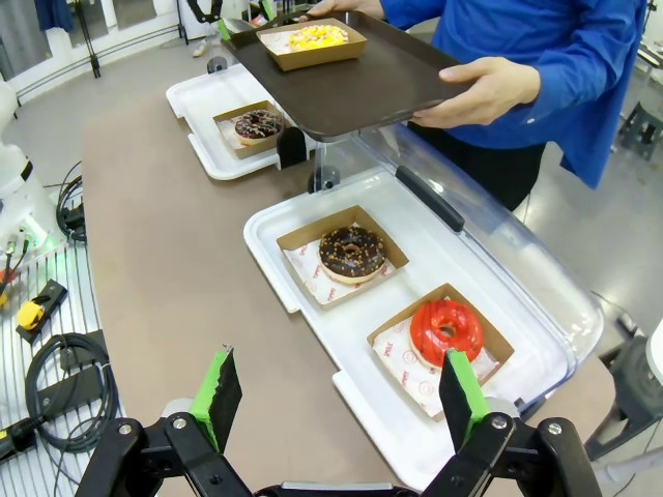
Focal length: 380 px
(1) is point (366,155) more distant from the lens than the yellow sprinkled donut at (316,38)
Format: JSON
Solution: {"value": true}
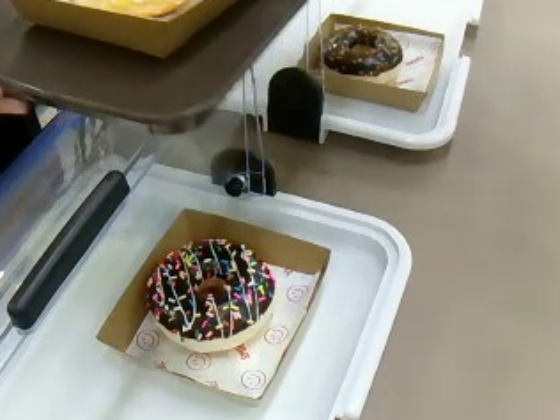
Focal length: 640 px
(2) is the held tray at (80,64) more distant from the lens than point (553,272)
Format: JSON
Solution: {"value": false}
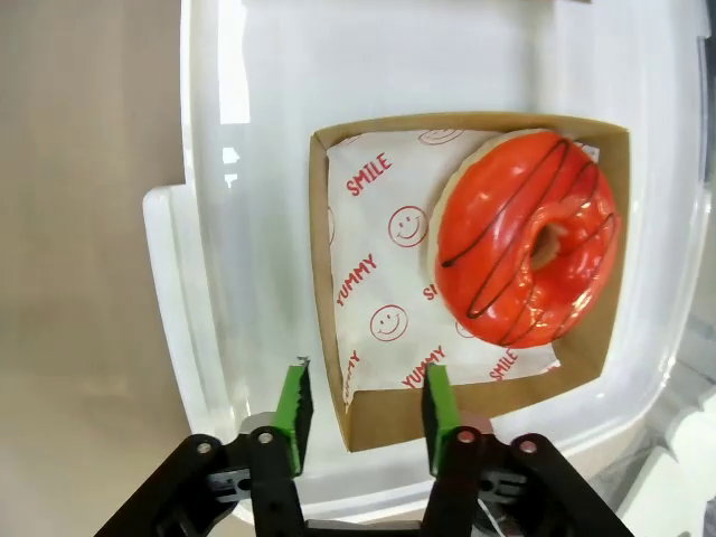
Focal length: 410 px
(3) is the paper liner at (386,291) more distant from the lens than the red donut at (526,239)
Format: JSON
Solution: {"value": true}
